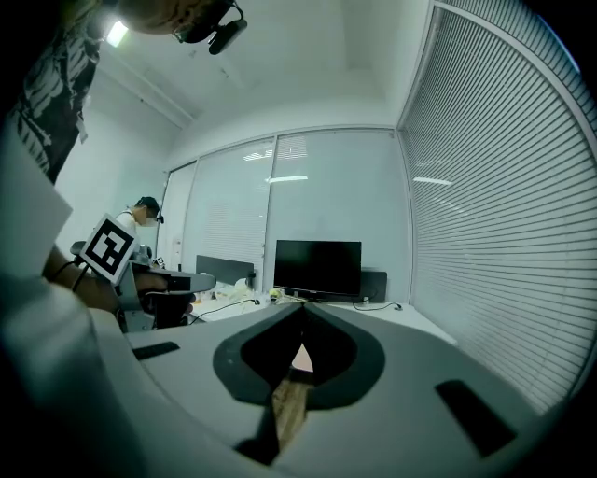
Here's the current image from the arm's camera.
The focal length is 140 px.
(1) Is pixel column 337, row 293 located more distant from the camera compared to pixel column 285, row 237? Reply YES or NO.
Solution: NO
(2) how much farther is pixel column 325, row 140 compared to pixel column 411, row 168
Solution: 30.6 cm
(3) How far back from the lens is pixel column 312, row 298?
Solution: 104.0 cm
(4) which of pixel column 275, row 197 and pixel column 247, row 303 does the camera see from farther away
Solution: Pixel column 275, row 197
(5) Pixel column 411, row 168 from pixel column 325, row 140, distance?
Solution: 84.9 cm
